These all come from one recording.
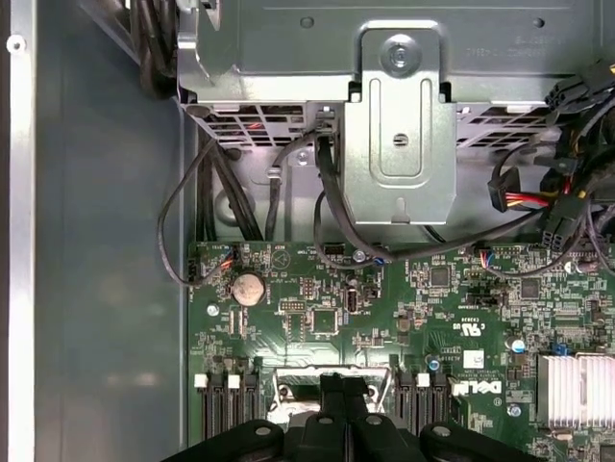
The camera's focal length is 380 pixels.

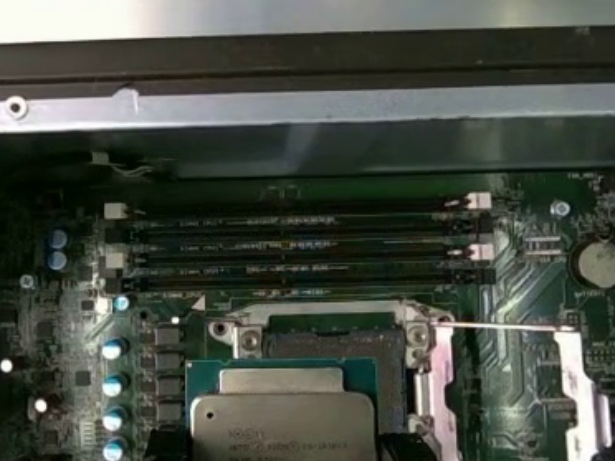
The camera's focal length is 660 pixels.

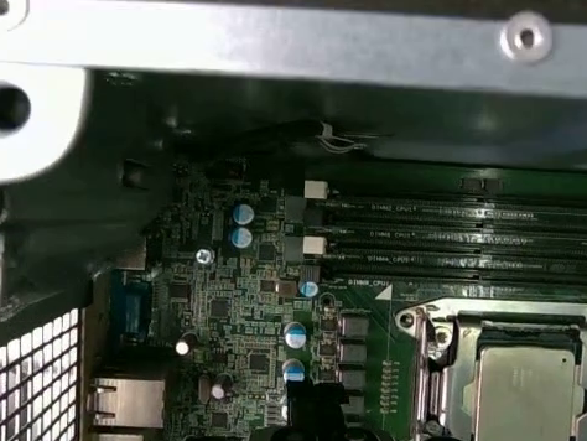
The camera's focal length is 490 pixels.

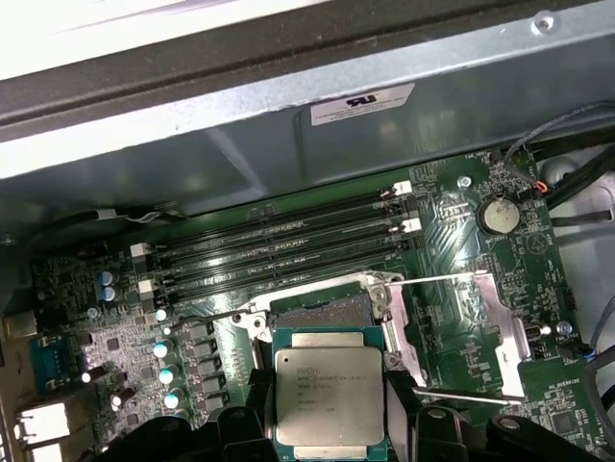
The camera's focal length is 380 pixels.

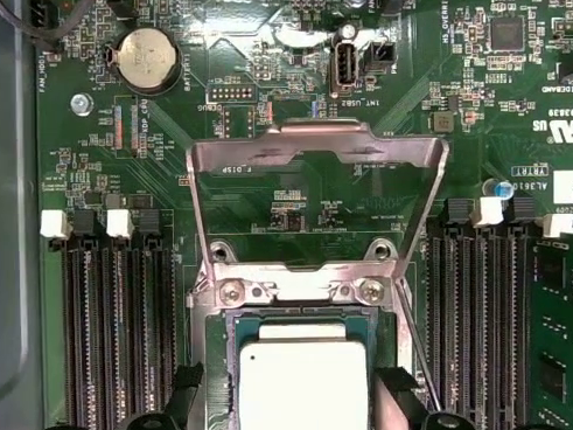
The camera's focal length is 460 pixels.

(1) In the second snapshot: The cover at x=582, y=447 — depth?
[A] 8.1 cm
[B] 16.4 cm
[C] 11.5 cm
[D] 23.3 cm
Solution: D
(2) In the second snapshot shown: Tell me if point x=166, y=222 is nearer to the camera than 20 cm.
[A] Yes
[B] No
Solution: B
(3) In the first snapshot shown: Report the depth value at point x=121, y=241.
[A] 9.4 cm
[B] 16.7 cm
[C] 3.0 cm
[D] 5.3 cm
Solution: B
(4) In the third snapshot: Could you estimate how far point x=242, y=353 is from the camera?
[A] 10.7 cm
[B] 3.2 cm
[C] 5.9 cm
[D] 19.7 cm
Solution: D
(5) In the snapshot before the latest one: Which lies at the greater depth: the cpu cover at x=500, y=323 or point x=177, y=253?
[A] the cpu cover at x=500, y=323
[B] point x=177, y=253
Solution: B
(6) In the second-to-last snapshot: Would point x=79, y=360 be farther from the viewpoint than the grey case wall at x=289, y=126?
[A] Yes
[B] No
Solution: A
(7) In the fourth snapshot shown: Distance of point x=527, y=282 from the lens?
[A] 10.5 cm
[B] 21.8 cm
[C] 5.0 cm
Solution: B
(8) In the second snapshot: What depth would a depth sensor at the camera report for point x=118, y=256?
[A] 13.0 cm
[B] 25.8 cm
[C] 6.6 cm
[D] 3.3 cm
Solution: B
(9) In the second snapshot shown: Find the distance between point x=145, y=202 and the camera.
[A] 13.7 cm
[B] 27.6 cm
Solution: B
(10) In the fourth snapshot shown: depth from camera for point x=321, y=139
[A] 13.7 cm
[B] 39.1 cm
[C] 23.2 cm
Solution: A
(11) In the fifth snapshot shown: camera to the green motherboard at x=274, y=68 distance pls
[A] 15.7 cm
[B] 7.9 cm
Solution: A
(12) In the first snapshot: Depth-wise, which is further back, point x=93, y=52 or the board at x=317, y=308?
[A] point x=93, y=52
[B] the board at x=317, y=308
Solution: B
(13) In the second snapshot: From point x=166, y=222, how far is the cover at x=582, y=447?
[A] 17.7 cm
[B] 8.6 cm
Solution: A
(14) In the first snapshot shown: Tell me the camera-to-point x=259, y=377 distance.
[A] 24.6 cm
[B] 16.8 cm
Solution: A
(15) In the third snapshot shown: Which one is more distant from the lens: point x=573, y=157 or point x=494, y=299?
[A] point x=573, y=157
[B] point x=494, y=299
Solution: B
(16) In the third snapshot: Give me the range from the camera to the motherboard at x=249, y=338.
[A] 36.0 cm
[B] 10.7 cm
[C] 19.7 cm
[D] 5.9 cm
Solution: C
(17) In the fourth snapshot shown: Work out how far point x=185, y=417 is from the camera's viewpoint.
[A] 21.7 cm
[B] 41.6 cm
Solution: A
